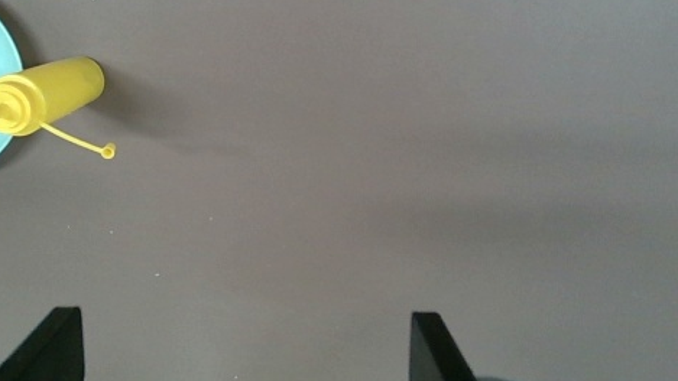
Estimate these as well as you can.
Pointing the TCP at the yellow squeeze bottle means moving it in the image up.
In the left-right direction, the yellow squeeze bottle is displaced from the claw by 18.2 cm to the left.
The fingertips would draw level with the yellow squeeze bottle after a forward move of 25.4 cm.
